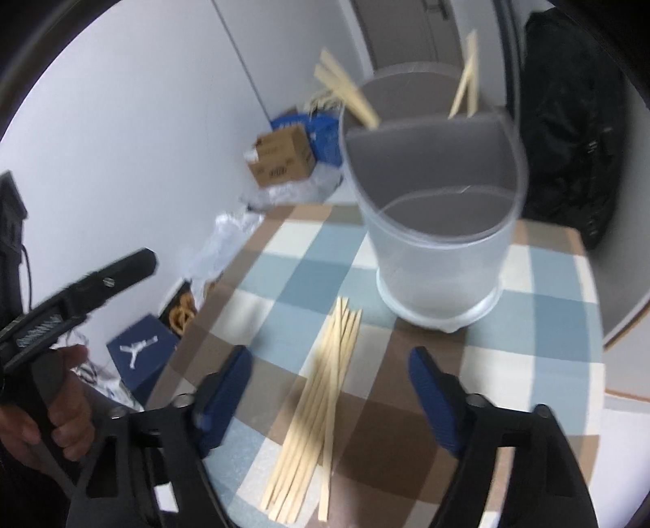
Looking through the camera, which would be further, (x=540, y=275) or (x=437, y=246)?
(x=540, y=275)

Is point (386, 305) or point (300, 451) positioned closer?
point (300, 451)

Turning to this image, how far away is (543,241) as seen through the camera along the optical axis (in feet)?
0.664

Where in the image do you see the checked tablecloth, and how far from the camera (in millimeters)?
[540,325], 158 millimeters

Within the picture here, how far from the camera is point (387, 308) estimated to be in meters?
0.221

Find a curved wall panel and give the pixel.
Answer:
(625, 308)

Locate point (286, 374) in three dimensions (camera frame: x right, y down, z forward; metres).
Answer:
(-0.040, 0.081, 0.208)

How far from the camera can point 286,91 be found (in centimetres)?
113.8

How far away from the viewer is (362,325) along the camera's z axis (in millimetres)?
218

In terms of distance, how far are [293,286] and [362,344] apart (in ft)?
0.342

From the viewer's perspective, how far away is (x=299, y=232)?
0.327 meters

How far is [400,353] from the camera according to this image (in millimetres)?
191

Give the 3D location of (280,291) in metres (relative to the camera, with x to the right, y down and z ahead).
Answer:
(-0.056, 0.010, 0.271)

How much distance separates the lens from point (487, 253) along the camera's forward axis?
0.395ft

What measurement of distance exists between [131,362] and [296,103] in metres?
1.566

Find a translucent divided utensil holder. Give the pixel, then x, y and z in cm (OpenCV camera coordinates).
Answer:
(438, 227), at (6.3, -3.2, 13.7)

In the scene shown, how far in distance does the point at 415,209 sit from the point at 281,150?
1000 millimetres

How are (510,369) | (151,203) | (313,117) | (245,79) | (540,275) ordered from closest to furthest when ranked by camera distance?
(510,369)
(540,275)
(151,203)
(245,79)
(313,117)

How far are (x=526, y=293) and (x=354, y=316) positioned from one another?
0.166 meters

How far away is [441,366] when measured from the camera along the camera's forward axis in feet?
0.570
